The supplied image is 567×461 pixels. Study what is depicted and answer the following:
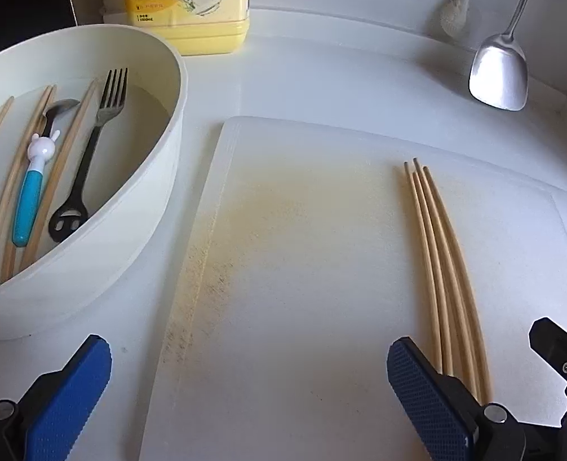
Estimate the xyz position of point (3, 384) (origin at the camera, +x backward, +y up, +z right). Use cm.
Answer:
(-14.3, -9.4, -16.8)

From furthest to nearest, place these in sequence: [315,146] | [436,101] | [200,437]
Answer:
[436,101] > [315,146] > [200,437]

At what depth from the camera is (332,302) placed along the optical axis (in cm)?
19.0

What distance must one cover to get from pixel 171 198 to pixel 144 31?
139 millimetres

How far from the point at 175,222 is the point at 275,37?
11.85 inches

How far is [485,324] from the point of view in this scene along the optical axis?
0.192m

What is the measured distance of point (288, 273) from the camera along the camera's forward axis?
198 millimetres

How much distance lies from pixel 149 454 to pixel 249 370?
6.9cm

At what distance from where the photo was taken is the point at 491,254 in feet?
0.732

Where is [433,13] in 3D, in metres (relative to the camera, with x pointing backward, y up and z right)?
(-0.357, 0.282, 0.203)

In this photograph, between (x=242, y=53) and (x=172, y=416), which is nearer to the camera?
(x=172, y=416)

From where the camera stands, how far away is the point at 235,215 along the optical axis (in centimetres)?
21.7

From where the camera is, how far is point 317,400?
6.26 inches

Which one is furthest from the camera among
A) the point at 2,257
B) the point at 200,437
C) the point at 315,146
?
the point at 315,146

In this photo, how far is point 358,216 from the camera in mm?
226

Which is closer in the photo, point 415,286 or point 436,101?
point 415,286

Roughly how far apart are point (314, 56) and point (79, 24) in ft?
0.929

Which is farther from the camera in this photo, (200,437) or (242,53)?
(242,53)

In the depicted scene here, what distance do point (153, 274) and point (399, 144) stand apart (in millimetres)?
217

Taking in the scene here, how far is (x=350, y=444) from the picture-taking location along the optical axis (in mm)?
148

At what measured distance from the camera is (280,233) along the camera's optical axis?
0.698ft

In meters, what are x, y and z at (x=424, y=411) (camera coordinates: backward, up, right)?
(-0.081, -0.049, 0.040)

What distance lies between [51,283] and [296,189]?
16.2cm
